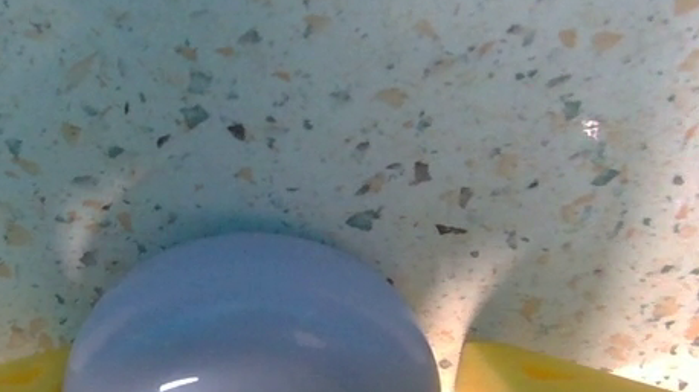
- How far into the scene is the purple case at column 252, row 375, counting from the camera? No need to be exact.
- about 0.07 m
